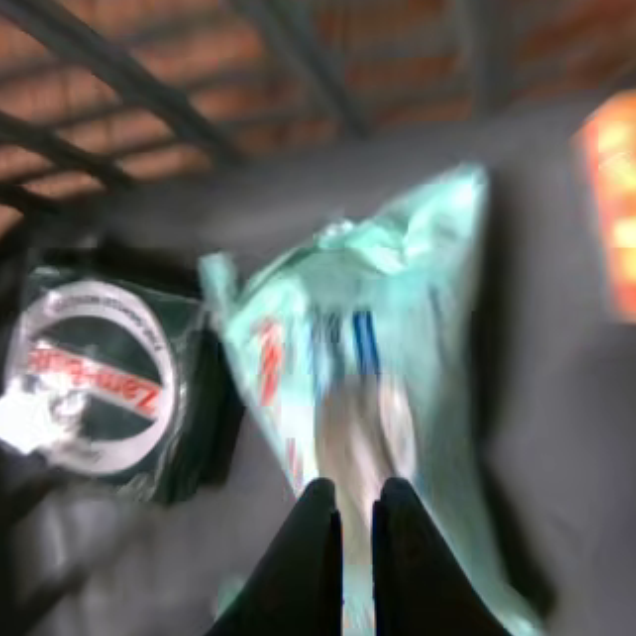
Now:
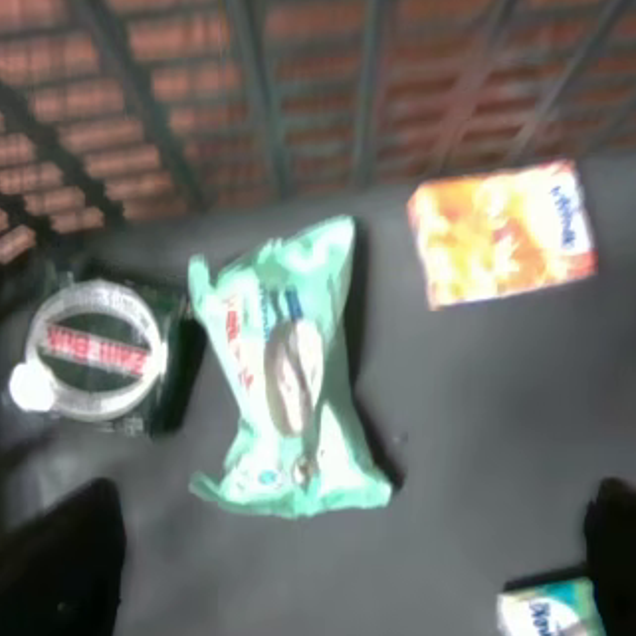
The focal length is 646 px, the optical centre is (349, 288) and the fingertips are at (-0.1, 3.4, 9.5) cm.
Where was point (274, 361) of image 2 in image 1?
[334, 433]
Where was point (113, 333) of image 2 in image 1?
[116, 358]
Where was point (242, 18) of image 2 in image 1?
out of view
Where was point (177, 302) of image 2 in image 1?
[194, 317]
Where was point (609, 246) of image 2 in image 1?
out of view
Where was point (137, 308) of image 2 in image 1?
[144, 323]
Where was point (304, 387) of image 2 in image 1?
[386, 479]
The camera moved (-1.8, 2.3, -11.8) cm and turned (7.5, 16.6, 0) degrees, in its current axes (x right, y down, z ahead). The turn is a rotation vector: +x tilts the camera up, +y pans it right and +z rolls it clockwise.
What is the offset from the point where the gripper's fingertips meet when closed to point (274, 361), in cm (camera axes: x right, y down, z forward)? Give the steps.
Match in image 1: (334, 433)
Lens distortion: small
With the camera's turn undone = (334, 433) rotated by (-7.5, -16.6, 0) degrees = (135, 536)
Shift in y = 536 - 361 = 175 px
Pixels from centre = 536 - 288 = 248 px
Depth = (focal length * move down - pixels from centre * move ahead) / shift = (646 * 2.3 - 248 * (-11.8)) / 175 = (1485.8 - (-2926.4)) / 175 = 4412.2 / 175 = 25.2 cm
Right of the camera = (x - centre x) * depth / focal length = (274 - 349) * 25.2 / 646 = -2.9 cm
Down from the camera = (y - centre y) * depth / focal length = (361 - 288) * 25.2 / 646 = 2.8 cm
Offset = (right, down, depth) - fingertips = (-2.9, 2.8, 25.2) - (-0.1, 3.4, 9.5) = (-2.8, -0.6, 15.7) cm
Would the fingertips close on that exact spot? no
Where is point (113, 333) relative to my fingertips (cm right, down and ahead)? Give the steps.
Match in image 1: (116, 358)
Lens distortion: small
With the camera's turn undone = (116, 358) rotated by (-7.5, -16.6, 0) degrees = (-138, 466)
Shift in x = -138 - 113 = -251 px
Pixels from centre = -138 - 349 = -487 px
Depth = (focal length * move right - pixels from centre * move ahead) / shift = (646 * (-1.8) - (-487) * (-11.8)) / (-251) = (-1162.8 - 5746.6) / (-251) = -6909.4 / (-251) = 27.5 cm
Right of the camera = (x - centre x) * depth / focal length = (113 - 349) * 27.5 / 646 = -10.0 cm
Down from the camera = (y - centre y) * depth / focal length = (333 - 288) * 27.5 / 646 = 1.9 cm
Offset = (right, down, depth) - fingertips = (-10.0, 1.9, 27.5) - (-0.1, 3.4, 9.5) = (-9.9, -1.5, 18.0) cm
Would the fingertips close on that exact spot? no
